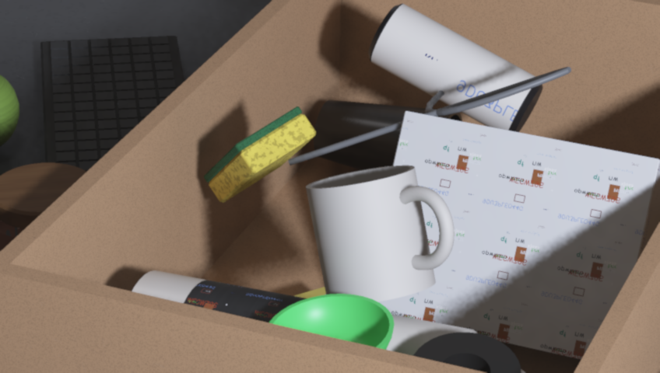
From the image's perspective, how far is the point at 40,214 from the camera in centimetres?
155.3

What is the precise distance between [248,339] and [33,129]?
658 millimetres

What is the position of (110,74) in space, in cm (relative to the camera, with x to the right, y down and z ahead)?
(-20.2, -10.4, 202.9)

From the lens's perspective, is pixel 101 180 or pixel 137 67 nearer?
pixel 101 180

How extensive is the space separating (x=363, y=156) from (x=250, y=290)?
371 millimetres

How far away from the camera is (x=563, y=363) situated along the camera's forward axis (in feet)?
5.367

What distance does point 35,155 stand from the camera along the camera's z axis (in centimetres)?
192.4

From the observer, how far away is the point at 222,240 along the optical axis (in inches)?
69.48

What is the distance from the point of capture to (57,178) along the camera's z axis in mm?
1598

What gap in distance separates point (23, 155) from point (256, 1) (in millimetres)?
387

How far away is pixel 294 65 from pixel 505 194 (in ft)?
0.982

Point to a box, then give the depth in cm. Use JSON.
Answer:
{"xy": [528, 231], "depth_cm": 160.2}

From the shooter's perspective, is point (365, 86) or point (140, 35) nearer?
point (365, 86)

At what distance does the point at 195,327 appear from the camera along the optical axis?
4.508 ft

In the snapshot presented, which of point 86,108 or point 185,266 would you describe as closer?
point 185,266

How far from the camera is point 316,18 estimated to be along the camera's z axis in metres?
1.868

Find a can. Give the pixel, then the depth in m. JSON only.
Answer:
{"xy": [451, 67], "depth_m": 1.726}

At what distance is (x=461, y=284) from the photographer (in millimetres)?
1613

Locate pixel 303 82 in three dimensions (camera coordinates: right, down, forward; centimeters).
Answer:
(-2.3, -8.8, 186.8)
